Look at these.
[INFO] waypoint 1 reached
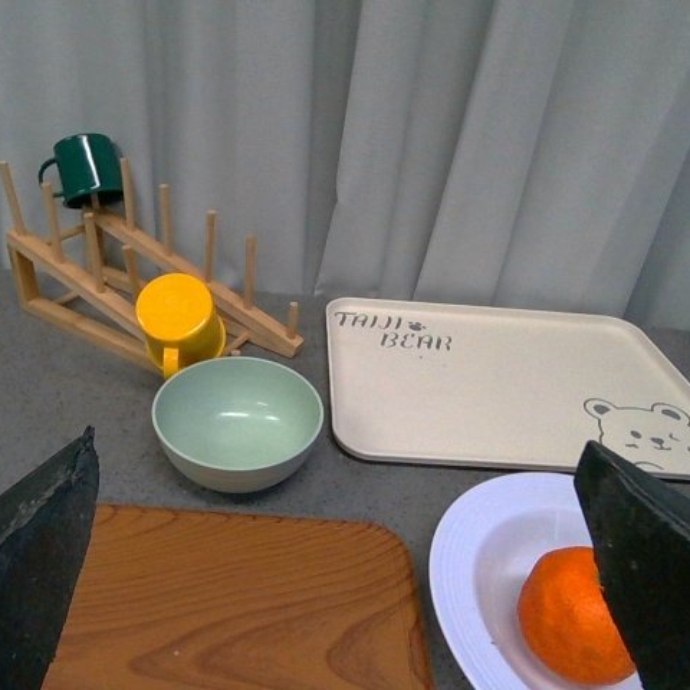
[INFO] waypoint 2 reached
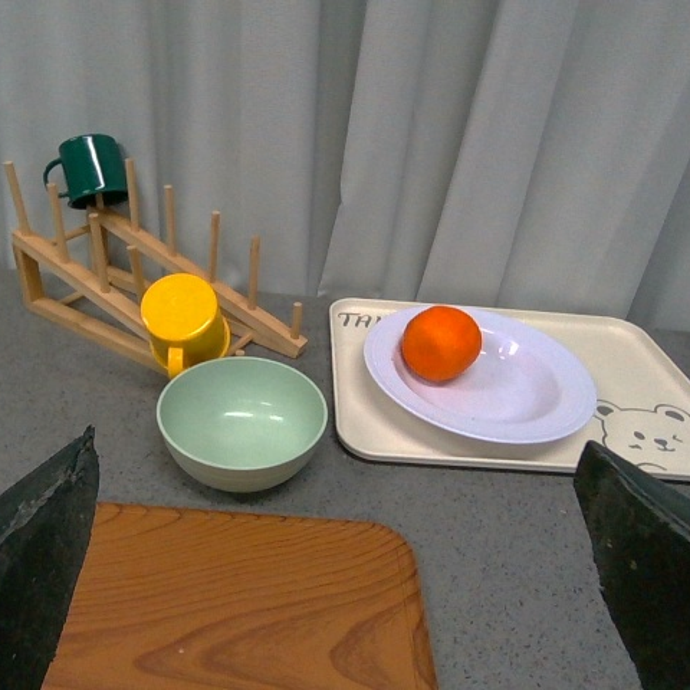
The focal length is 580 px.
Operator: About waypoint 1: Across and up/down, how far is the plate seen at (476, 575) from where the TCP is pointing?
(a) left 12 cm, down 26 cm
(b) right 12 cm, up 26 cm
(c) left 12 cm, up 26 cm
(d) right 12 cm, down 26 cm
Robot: d
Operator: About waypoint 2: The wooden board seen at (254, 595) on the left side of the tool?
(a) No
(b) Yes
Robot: b
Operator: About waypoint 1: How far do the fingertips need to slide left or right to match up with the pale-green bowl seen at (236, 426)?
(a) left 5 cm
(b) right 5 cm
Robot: a
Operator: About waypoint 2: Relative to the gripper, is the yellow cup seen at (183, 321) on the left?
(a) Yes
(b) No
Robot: a
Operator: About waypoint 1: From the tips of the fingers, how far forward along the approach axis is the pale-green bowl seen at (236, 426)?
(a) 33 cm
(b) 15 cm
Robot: a
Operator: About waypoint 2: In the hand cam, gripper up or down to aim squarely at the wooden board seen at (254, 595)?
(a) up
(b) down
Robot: b
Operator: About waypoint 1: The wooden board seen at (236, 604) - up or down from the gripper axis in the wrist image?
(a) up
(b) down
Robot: b
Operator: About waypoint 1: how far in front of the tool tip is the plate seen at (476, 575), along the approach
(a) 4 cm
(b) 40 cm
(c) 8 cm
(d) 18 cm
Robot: d
